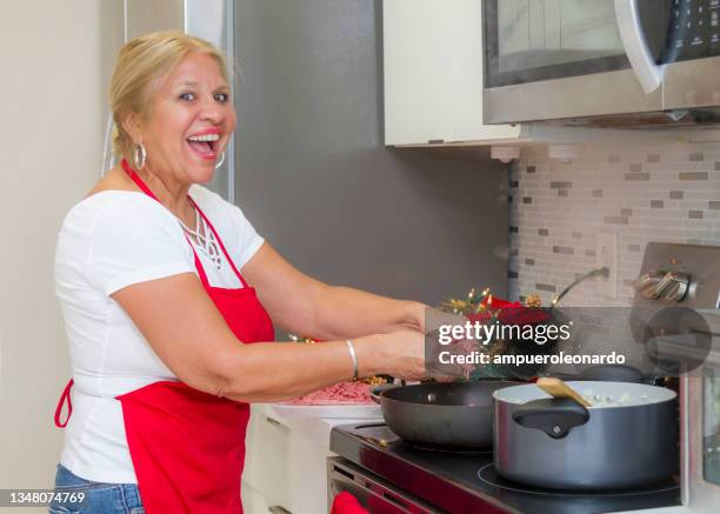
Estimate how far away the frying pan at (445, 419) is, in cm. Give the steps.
Opposite edges: (375, 395), (517, 383)
Real span across the view: about 22.8 cm
Apparent span = sqrt((517 - 375)^2 + (395 - 383)^2) = 143 px
Focal length: about 1070 px
Depth = focal length * real span / apparent span = 1070 * 22.8 / 143 = 170.6 cm
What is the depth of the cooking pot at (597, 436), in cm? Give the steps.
Opposite edges: (492, 436), (679, 436)
Real span across the view: about 25.3 cm
Apparent span = 679 - 492 = 187 px
Depth = focal length * real span / apparent span = 1070 * 25.3 / 187 = 144.8 cm
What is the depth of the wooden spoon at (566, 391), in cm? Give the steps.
Opposite edges: (536, 384), (589, 402)
Real span across the view: about 7.7 cm
Apparent span = sqrt((589 - 536)^2 + (402 - 384)^2) = 56 px
Depth = focal length * real span / apparent span = 1070 * 7.7 / 56 = 147.1 cm
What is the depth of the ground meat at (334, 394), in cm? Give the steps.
Opposite edges: (285, 402), (372, 398)
Real span across the view: about 18.1 cm
Apparent span = sqrt((372 - 285)^2 + (402 - 398)^2) = 87 px
Depth = focal length * real span / apparent span = 1070 * 18.1 / 87 = 222.6 cm
